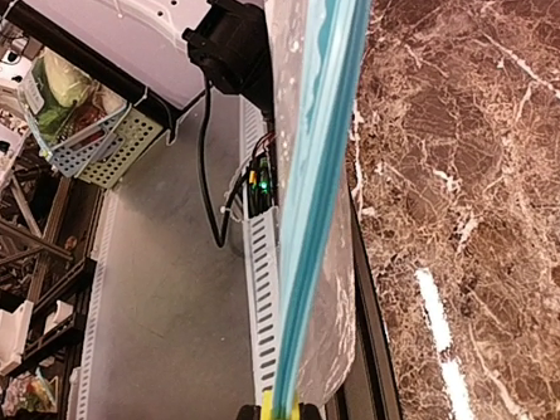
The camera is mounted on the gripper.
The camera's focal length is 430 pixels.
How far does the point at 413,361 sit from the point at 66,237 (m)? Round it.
About 3.74 m, straight-line.
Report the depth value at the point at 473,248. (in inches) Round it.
11 in or so.
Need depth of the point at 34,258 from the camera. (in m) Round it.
3.11 m, roughly.
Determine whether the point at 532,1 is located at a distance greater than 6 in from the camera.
Yes.
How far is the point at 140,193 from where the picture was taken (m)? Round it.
It's roughly 0.72 m from the lens.
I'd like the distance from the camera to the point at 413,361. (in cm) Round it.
Close to 27 cm.
